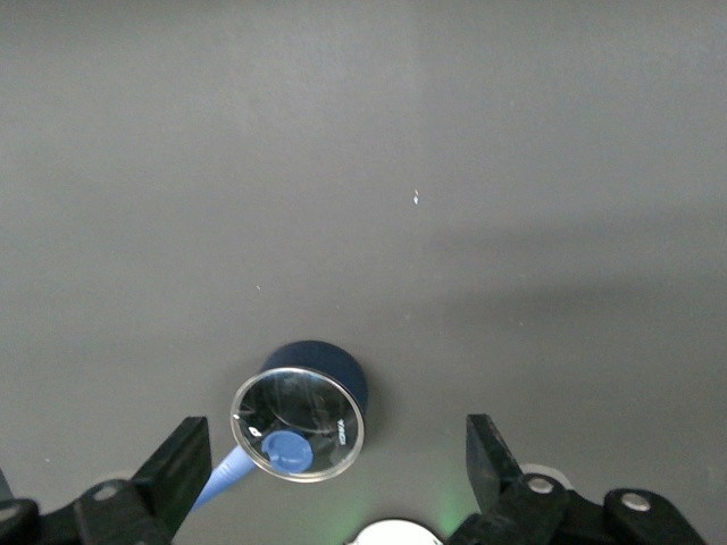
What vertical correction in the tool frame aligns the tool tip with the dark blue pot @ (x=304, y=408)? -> down: 136mm
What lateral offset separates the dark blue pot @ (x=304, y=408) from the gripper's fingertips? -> left: 69mm
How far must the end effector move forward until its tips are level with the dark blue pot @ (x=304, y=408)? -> roughly 378mm
